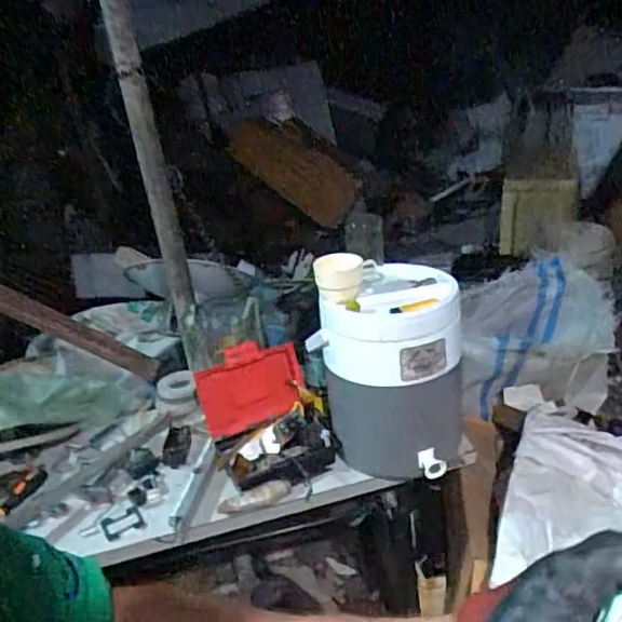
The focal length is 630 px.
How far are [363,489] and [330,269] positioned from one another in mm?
401

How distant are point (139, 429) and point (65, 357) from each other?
587 mm

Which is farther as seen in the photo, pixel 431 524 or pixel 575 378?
pixel 575 378

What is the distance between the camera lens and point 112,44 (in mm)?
1085

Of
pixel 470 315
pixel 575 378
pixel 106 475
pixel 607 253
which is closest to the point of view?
pixel 106 475

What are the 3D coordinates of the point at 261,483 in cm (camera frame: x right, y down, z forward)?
(-8.1, 28.5, 103.6)

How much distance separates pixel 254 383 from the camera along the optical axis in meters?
1.155

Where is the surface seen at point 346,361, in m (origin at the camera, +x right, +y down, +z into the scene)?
(0.056, 0.080, 1.001)

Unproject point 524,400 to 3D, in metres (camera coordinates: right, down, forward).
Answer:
(0.536, 0.224, 1.572)

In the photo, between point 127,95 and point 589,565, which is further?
point 127,95

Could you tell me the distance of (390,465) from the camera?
1.069 m

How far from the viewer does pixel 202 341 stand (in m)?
1.210

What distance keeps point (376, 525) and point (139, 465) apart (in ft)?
1.494

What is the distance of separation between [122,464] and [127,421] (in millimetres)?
130

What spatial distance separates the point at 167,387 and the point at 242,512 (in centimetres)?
37.4

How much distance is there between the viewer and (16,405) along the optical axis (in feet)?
3.837

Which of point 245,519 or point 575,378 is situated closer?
point 245,519

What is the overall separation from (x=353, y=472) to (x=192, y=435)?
33.5cm

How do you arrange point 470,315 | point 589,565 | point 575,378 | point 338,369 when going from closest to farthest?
point 589,565 → point 338,369 → point 575,378 → point 470,315

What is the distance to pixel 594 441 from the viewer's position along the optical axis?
124.6cm

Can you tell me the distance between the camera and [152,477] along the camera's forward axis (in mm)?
1116

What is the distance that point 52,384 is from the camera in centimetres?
119.4

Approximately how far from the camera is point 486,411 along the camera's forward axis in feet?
5.200
